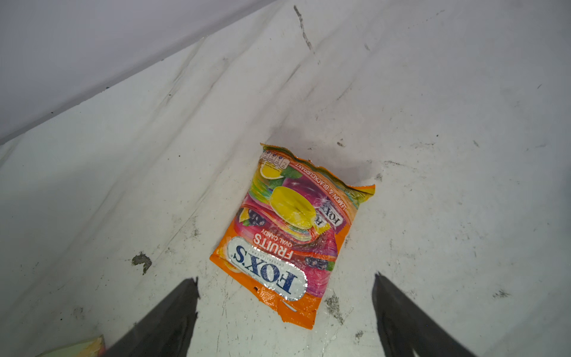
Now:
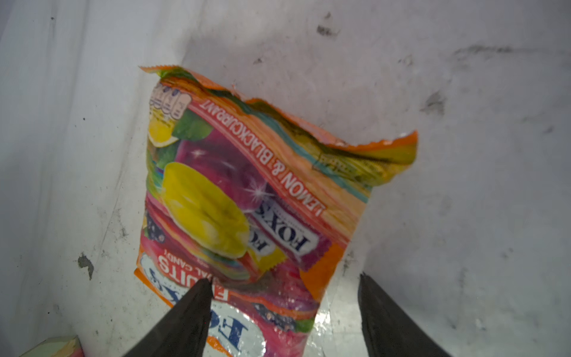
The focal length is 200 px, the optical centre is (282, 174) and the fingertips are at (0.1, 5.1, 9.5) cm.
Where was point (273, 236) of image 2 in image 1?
[326, 217]
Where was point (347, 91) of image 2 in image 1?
[348, 168]
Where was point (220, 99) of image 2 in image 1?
[302, 164]
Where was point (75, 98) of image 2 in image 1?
[174, 142]
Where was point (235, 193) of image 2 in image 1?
[312, 200]
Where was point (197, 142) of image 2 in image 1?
[294, 179]
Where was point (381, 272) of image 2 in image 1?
[361, 243]
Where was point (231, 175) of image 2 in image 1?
[311, 192]
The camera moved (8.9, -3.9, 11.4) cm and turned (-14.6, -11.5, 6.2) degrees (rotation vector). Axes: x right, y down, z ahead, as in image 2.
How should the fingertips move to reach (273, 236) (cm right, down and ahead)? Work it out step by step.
Same point in image 1: (326, 217)
Lens distortion: small
With the camera's turn undone = (326, 217) rotated by (14.6, 11.5, -6.2) degrees = (371, 159)
Shift in x = 371 - 273 = 98 px
Pixels from centre = 371 - 282 = 89 px
Depth = (focal length · move right - pixels from centre · move ahead) / shift = (200 · 8.9 - 89 · 11.4) / 98 = (1780 - 1014.6) / 98 = 765.4 / 98 = 7.8 cm
Right of the camera = (x - centre x) · depth / focal length = (273 - 282) · 7.8 / 200 = -0.4 cm
Down from the camera = (y - centre y) · depth / focal length = (236 - 174) · 7.8 / 200 = 2.4 cm
Offset = (right, down, depth) - fingertips = (-0.4, 2.4, 7.8) - (0.1, 5.1, 9.5) = (-0.5, -2.7, -1.7) cm
If I closed now, would that point be between the fingertips? no
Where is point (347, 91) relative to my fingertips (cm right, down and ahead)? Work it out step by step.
Same point in image 1: (348, 168)
Lens distortion: small
With the camera's turn undone = (348, 168) rotated by (14.6, 11.5, -6.2) degrees = (397, 101)
Shift in x = 397 - 347 = 50 px
Pixels from centre = 397 - 282 = 115 px
Depth = (focal length · move right - pixels from centre · move ahead) / shift = (200 · 8.9 - 115 · 11.4) / 50 = (1780 - 1311) / 50 = 469 / 50 = 9.4 cm
Right of the camera ≈ 3.1 cm
Down from the camera ≈ -3.6 cm
Offset = (right, down, depth) - fingertips = (3.1, -3.6, 9.4) - (0.1, 5.1, 9.5) = (3.0, -8.7, -0.1) cm
If I closed now, would that point be between the fingertips? no
